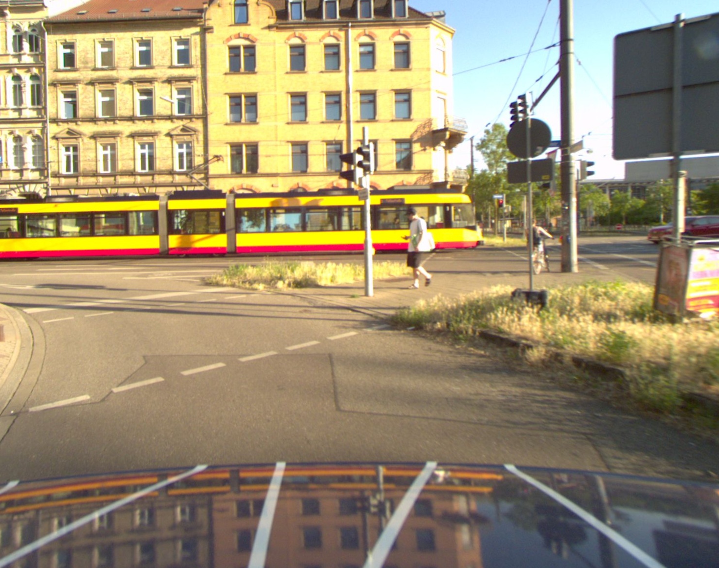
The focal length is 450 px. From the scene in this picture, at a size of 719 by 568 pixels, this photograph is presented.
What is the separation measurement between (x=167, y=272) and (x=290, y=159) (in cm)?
1584

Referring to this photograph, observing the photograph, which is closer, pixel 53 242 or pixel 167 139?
pixel 53 242

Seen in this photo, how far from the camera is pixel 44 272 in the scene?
1572cm

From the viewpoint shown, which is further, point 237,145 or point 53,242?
point 237,145

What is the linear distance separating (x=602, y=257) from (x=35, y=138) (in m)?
33.6

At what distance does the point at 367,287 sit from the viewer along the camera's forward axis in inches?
455

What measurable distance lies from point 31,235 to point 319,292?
61.0 feet

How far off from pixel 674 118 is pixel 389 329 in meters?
4.46

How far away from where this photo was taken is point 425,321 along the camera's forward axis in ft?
21.4

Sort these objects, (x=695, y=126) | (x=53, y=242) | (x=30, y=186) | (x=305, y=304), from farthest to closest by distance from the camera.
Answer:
(x=30, y=186)
(x=53, y=242)
(x=305, y=304)
(x=695, y=126)

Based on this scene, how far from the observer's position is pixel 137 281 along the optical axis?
1339cm

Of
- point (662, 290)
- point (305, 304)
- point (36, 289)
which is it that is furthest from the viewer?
point (36, 289)

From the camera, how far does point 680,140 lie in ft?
19.5

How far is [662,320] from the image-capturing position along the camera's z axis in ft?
21.3

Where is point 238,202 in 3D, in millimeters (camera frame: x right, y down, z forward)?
(-6200, -4050, 21469)

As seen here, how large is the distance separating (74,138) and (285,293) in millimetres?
25798

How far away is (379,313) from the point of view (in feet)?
27.0

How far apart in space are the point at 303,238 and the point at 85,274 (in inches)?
407

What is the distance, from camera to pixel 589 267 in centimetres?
1592

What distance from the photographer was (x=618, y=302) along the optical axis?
7724mm

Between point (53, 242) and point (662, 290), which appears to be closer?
point (662, 290)

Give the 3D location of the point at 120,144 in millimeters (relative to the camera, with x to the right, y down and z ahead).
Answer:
(-16305, -9386, 27231)

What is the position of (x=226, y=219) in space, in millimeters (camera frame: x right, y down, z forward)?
(-6784, -3178, 21308)
